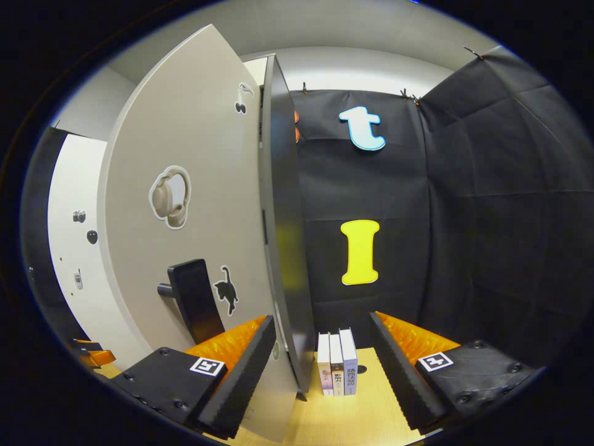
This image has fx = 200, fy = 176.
Q1. Depth comparison between the spot at 239,86 and the spot at 325,342: which is farther?
A1. spot at 325,342

Q2. How far off is the spot at 212,267 from whoever took this picture? Use mm.
A2. 181

Q3. The spot at 402,192 is how far from the camera? Use mm.
A3. 745

Q4. How far apart, point to point, are the spot at 402,192 and the spot at 370,283? Use mm.
A4. 461

Q5. how far between the spot at 212,267 and the spot at 239,86
Use mm.
A5. 295

Q6. What is the distance between the camera and the spot at 460,127? Use mm.
A6. 484

